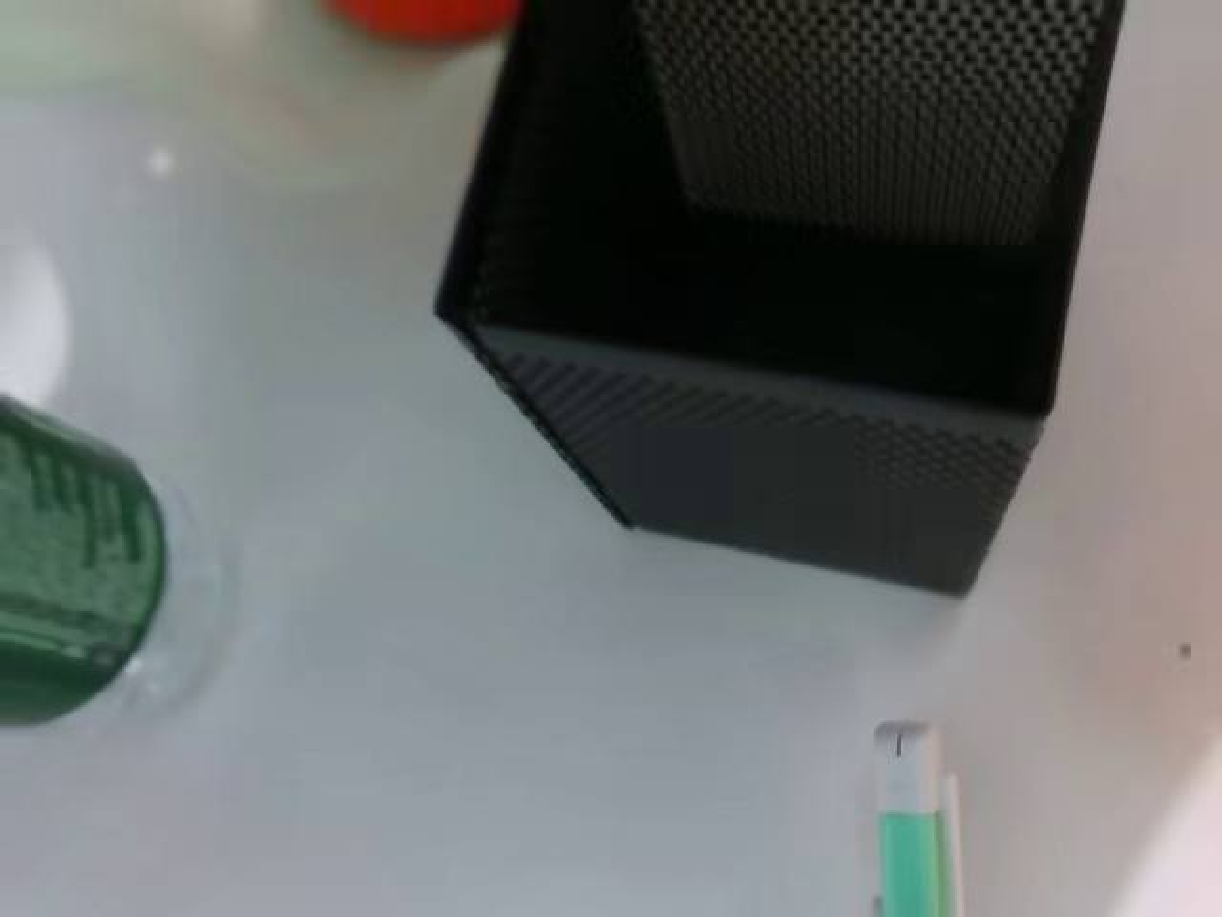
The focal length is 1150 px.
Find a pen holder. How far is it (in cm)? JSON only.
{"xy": [802, 287], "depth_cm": 24.7}
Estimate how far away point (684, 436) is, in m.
0.165
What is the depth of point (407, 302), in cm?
26.8
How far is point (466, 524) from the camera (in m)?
0.250
